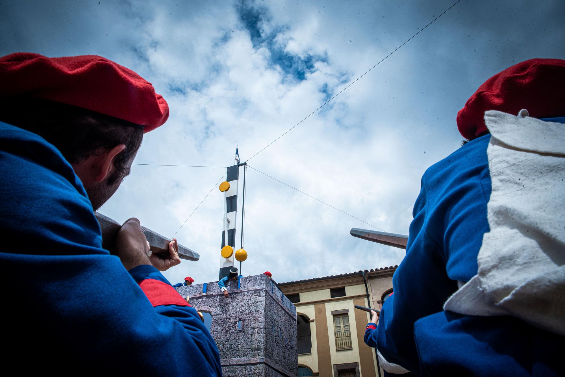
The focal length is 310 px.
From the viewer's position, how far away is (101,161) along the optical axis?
0.89m

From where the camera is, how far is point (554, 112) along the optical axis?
38.2 inches

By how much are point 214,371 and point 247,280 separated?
4.64 meters

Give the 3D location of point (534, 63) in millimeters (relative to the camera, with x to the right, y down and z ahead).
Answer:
(786, -390, 979)

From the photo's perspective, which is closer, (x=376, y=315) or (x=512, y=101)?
(x=512, y=101)

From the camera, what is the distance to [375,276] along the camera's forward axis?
17.6 meters

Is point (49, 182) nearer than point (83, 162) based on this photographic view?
Yes

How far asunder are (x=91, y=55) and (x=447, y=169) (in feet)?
3.61

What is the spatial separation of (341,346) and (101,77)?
1793cm

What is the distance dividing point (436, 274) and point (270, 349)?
4.54 meters

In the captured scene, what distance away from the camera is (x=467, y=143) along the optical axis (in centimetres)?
97

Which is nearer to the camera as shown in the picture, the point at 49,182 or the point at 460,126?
the point at 49,182

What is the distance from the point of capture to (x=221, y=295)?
5188mm

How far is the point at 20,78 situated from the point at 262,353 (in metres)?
4.61

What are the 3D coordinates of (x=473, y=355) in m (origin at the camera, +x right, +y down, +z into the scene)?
(0.37, 0.32, 0.60)

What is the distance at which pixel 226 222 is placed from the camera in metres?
7.34

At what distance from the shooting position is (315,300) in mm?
18078

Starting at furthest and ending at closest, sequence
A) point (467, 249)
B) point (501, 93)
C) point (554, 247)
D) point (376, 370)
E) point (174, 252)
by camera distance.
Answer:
point (376, 370)
point (174, 252)
point (501, 93)
point (467, 249)
point (554, 247)

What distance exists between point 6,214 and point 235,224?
6.90m

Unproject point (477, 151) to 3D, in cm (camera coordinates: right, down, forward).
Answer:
(55, -10, 88)

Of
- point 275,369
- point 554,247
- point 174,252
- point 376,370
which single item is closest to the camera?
point 554,247

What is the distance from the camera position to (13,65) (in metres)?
0.75

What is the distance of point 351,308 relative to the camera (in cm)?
1717
